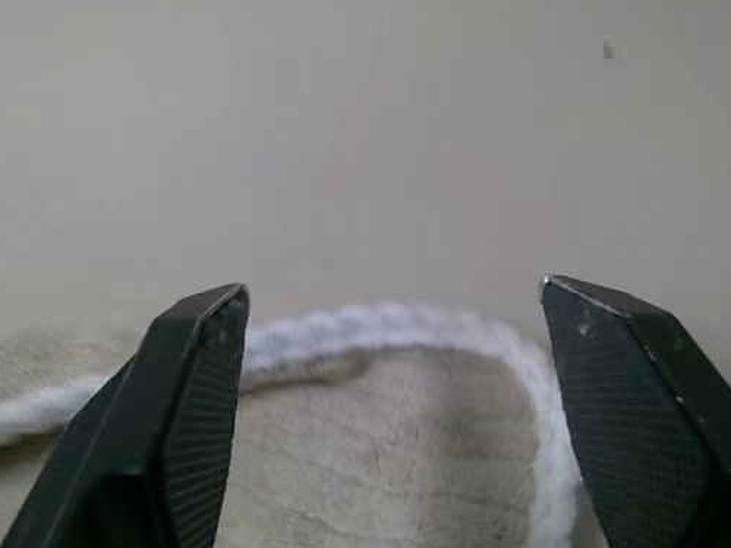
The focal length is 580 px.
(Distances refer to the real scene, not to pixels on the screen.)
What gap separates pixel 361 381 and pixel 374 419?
0.010m

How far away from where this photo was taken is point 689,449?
63 mm

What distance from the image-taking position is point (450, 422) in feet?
0.460

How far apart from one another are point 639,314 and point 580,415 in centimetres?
2.0

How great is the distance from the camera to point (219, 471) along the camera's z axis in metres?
0.077

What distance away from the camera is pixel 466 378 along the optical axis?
0.146 meters

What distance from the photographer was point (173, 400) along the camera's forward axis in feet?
0.207

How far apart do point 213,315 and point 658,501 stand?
0.196 feet

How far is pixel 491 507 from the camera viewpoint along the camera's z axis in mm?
129

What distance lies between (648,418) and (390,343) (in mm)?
86

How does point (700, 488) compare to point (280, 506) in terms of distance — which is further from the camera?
point (280, 506)

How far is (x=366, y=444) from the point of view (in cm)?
13.9

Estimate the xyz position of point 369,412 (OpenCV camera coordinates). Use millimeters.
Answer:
(1, 34, 143)

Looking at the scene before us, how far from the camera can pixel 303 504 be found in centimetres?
13.2

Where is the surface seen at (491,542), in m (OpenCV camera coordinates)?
(0.027, 0.057, 0.124)

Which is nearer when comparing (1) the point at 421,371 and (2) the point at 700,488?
(2) the point at 700,488

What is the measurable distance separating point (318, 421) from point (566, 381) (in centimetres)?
6.7

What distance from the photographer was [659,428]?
0.221 feet

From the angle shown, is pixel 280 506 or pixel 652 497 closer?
pixel 652 497

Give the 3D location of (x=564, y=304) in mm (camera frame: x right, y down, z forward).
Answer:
(33, 5, 97)
